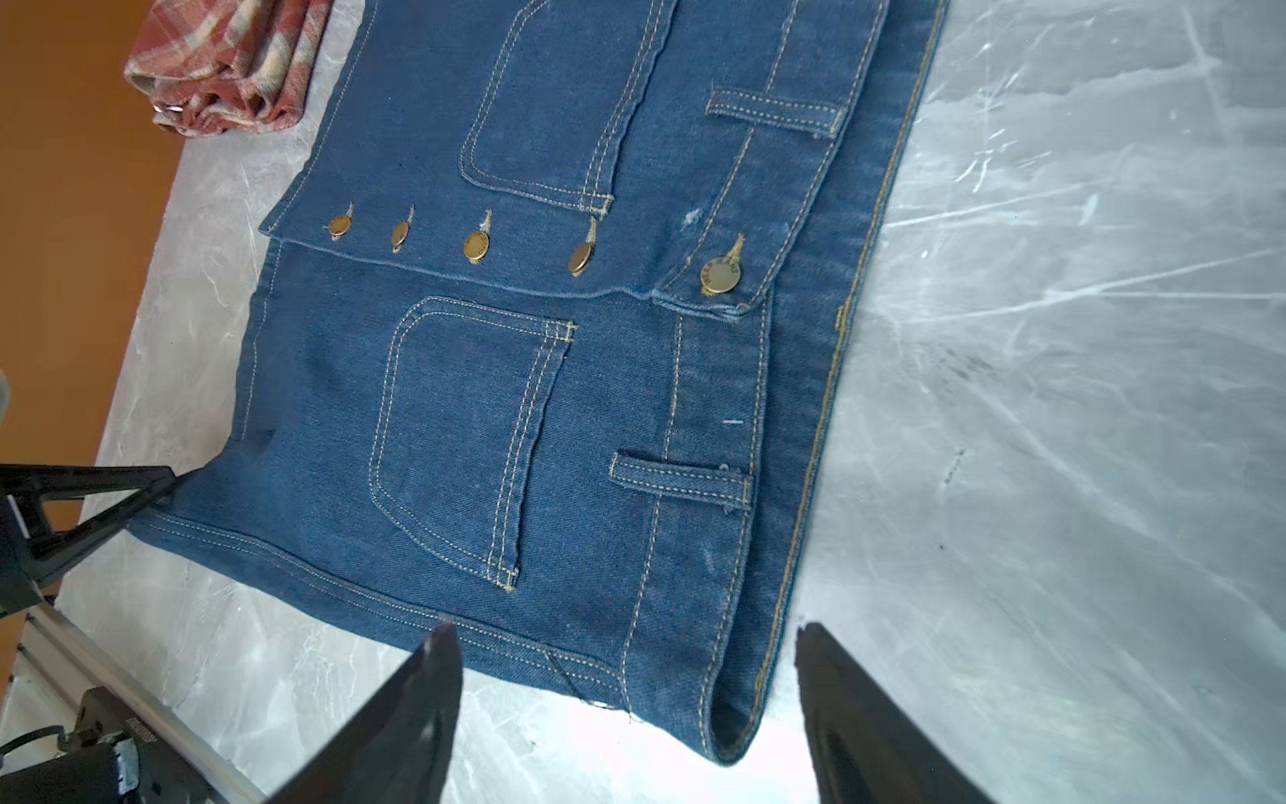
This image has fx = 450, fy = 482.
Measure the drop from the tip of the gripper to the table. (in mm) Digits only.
103
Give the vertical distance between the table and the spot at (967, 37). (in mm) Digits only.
0
